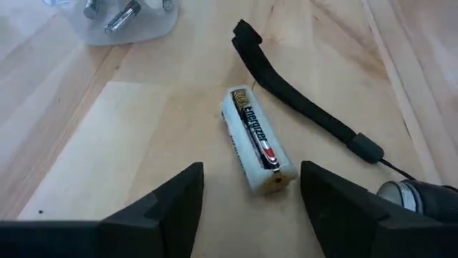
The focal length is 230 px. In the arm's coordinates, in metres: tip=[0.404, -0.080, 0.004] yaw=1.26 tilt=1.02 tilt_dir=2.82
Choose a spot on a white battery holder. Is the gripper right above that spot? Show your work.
White battery holder: pixel (257, 140)
Where the gripper would land: (252, 172)
Error right in the picture: about 0.002 m
Error up in the picture: about 0.010 m
Picture right, in the arm's axes = (cos(yaw), sin(yaw)) = (cos(1.26), sin(1.26)) = (0.306, 0.952)
Picture up, in the arm's axes = (-sin(yaw), cos(yaw)) = (-0.952, 0.306)
Move = error right * picture right + error up * picture up = 0.002 * (0.306, 0.952) + 0.010 * (-0.952, 0.306) = (-0.009, 0.005) m
Goal = tip + move = (0.404, -0.080) + (-0.009, 0.005) = (0.395, -0.075) m
Length of the move = sqrt((-0.009)^2 + 0.005^2) = 0.010 m
Lined up (within 0.02 m)? 0.010 < 0.02, so yes
